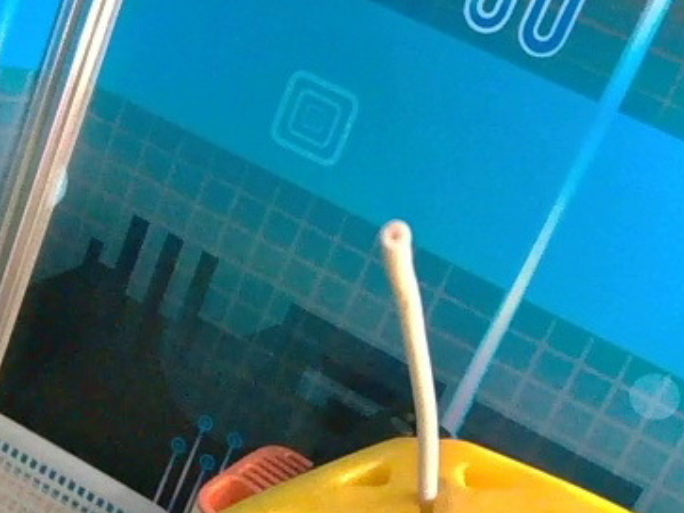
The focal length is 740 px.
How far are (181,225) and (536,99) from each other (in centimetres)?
38.1

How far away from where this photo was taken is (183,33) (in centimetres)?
73.5

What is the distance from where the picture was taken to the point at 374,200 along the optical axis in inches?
27.67

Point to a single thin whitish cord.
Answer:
(413, 347)

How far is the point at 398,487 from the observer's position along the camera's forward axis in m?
0.080

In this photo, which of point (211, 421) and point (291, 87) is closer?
point (291, 87)

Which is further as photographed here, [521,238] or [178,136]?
[178,136]

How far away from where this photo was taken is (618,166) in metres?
0.621

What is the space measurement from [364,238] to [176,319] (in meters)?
0.229

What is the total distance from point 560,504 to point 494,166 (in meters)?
0.607

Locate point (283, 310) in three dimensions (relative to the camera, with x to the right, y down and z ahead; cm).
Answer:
(-5.7, 5.3, 75.6)

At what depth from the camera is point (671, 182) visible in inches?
23.98

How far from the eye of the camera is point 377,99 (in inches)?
26.85

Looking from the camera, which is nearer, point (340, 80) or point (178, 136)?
point (340, 80)

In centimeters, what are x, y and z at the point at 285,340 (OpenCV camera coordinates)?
(-5.6, 8.4, 76.2)

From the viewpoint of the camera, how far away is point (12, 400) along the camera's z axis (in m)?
0.887

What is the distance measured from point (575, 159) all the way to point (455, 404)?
0.859ft

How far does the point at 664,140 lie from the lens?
1.983ft
